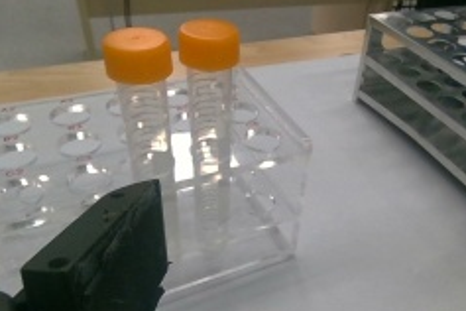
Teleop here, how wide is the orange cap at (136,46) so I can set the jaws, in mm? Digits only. 19
